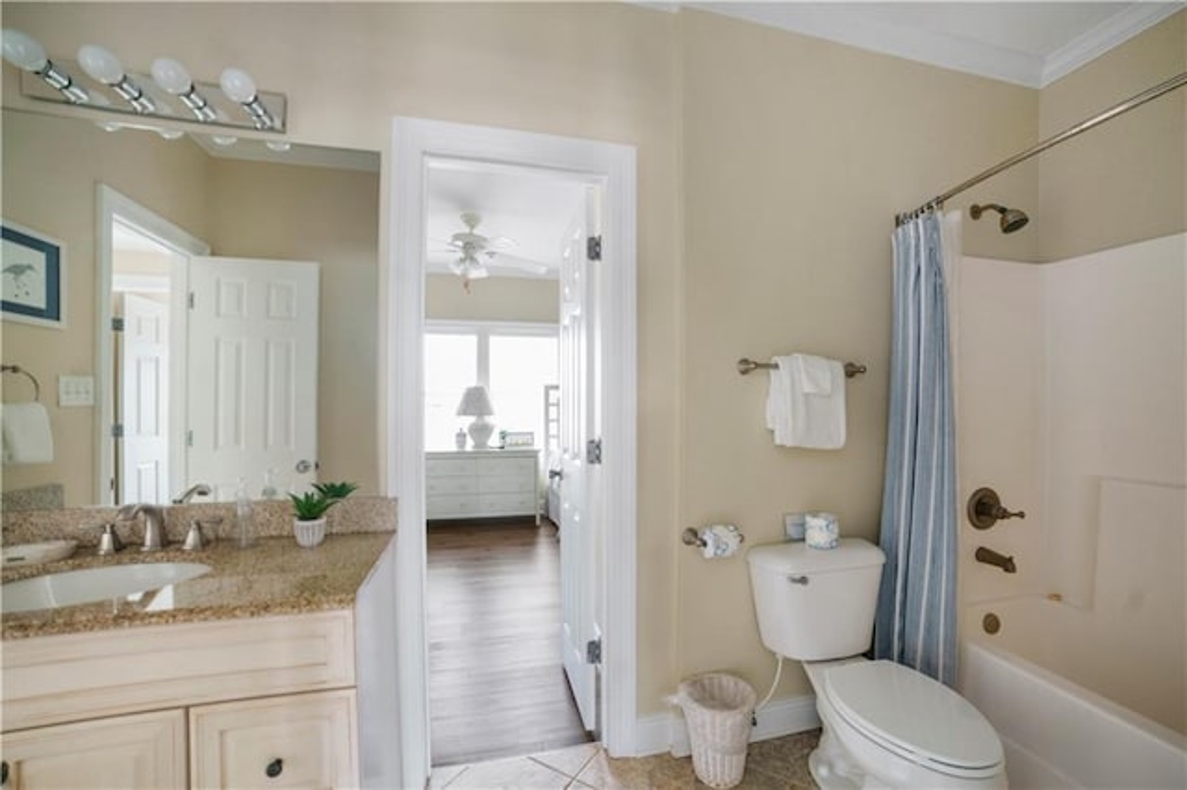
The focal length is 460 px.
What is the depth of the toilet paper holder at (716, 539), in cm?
156.9
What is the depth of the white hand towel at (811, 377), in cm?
158.1
